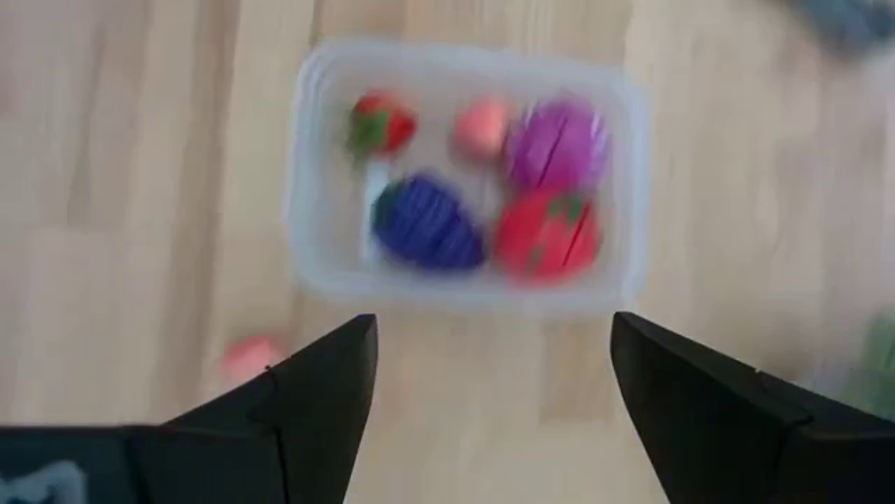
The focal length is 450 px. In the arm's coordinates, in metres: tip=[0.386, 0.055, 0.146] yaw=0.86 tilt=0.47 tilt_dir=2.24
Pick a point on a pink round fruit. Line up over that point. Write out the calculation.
Pink round fruit: at (557, 140)
Going straight down, the gripper lands at: (443, 313)
Offset right in the picture: about 0.053 m
Offset up in the picture: about 0.087 m
Picture right, in the arm's axes = (cos(yaw), sin(yaw)) = (cos(0.86), sin(0.86)) = (0.652, 0.758)
Picture up, in the arm's axes = (-sin(yaw), cos(yaw)) = (-0.758, 0.652)
Move = offset right * picture right + offset up * picture up = 0.053 * (0.652, 0.758) + 0.087 * (-0.758, 0.652) = (-0.031, 0.097) m
New position = tip + move = (0.386, 0.055) + (-0.031, 0.097) = (0.355, 0.152) m
Distance to move = sqrt((-0.031)^2 + 0.097^2) = 0.102 m
Lined up before the move (within 0.02 m)? 0.102 >= 0.02, so no
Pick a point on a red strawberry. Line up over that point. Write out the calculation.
Red strawberry: at (383, 121)
Going straight down, the gripper lands at: (443, 313)
Offset right in the picture: about -0.033 m
Offset up in the picture: about 0.098 m
Picture right, in the arm's axes = (cos(yaw), sin(yaw)) = (cos(0.86), sin(0.86)) = (0.652, 0.758)
Picture up, in the arm's axes = (-sin(yaw), cos(yaw)) = (-0.758, 0.652)
Move = offset right * picture right + offset up * picture up = -0.033 * (0.652, 0.758) + 0.098 * (-0.758, 0.652) = (-0.096, 0.039) m
New position = tip + move = (0.386, 0.055) + (-0.096, 0.039) = (0.290, 0.094) m
Distance to move = sqrt((-0.096)^2 + 0.039^2) = 0.104 m
Lined up before the move (within 0.02 m)? 0.104 >= 0.02, so no
